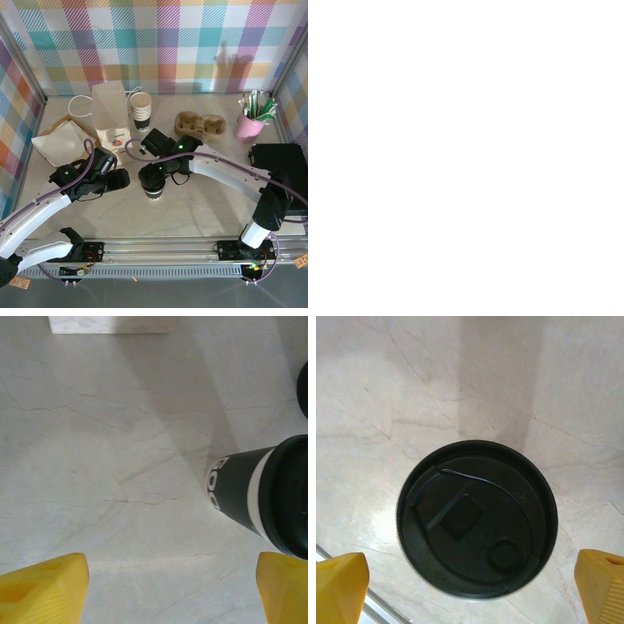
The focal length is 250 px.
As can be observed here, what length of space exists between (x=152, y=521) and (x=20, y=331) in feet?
0.673

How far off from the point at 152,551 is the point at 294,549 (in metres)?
0.140

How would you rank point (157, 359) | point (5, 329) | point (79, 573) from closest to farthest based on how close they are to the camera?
point (79, 573) → point (5, 329) → point (157, 359)

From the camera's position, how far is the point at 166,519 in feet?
0.853

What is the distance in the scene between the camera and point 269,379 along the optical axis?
0.941 ft

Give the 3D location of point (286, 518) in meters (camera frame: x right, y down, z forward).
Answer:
(0.083, 0.030, 0.152)

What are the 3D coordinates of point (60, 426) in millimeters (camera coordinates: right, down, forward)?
(-83, -39, 229)

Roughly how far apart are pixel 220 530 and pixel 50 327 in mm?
257

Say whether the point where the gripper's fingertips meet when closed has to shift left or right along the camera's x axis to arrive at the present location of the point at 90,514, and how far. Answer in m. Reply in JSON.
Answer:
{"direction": "left", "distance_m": 0.066}

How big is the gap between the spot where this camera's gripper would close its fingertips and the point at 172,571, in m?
0.187

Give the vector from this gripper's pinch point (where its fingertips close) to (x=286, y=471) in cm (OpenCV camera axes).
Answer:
(7.8, -3.5, 6.3)

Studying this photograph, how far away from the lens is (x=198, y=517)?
269 millimetres

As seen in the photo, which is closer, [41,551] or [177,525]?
[41,551]

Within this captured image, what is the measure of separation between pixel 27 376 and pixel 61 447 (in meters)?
0.065

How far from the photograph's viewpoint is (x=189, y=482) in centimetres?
26.5

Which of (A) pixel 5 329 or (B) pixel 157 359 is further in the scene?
(B) pixel 157 359

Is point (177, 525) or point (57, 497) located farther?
point (177, 525)

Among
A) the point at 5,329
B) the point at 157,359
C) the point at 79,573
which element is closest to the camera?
the point at 79,573

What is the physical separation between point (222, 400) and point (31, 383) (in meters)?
0.187

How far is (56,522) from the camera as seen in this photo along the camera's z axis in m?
0.232

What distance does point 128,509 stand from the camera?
249 mm

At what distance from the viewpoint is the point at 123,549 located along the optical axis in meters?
0.249

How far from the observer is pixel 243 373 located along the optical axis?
0.277 metres

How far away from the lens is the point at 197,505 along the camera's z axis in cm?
26.9

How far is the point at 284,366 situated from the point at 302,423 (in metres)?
0.074

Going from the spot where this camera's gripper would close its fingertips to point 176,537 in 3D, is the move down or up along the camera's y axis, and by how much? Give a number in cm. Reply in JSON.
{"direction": "down", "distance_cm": 3.6}

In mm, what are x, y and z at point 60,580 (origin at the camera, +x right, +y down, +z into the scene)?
(-27, 32, 74)
